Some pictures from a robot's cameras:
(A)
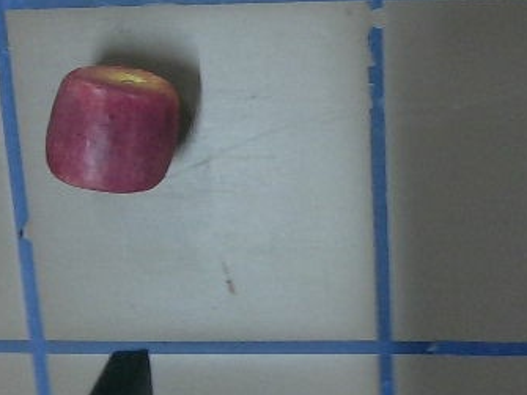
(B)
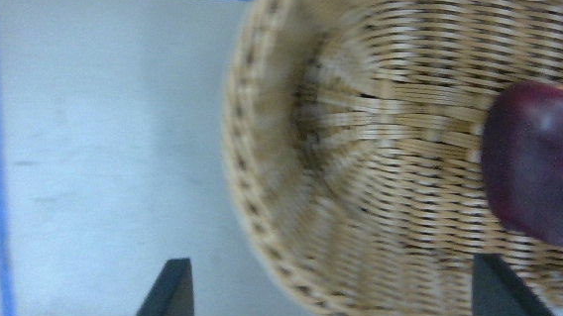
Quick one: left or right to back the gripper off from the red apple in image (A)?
Right

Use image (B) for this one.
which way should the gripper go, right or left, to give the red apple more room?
Left

